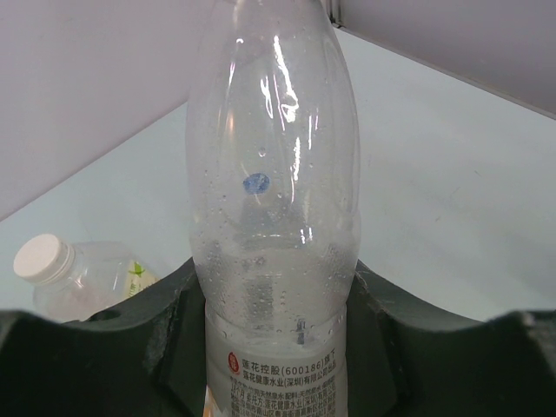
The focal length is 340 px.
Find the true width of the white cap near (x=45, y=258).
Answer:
0.042 meters
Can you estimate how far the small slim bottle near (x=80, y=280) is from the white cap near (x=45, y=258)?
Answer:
0.033 meters
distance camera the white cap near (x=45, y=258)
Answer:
0.266 meters
